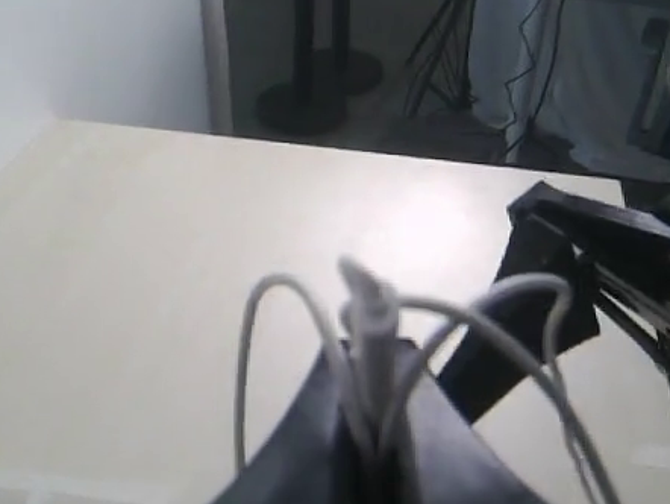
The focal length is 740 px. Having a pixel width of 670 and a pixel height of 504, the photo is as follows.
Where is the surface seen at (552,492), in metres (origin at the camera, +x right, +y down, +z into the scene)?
(0.156, 0.171, 0.548)

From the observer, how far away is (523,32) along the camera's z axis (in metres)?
1.661

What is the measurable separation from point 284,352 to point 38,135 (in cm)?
48.5

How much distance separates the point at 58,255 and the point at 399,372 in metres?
0.709

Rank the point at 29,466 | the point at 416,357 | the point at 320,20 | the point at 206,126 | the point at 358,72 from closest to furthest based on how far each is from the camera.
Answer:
the point at 416,357
the point at 29,466
the point at 206,126
the point at 358,72
the point at 320,20

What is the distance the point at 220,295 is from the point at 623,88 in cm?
175.9

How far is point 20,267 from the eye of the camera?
73.7 centimetres

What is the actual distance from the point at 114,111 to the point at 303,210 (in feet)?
1.515

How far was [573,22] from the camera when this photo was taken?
210.7 cm

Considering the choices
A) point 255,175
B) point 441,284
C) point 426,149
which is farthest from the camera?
point 426,149

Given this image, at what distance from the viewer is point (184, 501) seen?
0.543m

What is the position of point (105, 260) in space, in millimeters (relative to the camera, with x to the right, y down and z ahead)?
(-225, 7, 746)

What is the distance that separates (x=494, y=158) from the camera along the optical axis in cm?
221.6

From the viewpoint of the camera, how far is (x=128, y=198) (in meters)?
0.828

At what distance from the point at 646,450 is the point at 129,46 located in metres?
0.918

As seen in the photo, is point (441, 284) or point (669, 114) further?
point (669, 114)

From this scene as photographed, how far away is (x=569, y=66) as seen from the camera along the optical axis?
2200mm

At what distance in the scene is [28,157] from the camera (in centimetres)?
89.0

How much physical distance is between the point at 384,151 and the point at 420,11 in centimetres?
130.9

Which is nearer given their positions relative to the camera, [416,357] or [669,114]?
[416,357]

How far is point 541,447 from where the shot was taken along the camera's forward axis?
1.893 ft

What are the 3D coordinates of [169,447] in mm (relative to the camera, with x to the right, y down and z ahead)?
(-123, 144, 577)

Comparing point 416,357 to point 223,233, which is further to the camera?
point 223,233
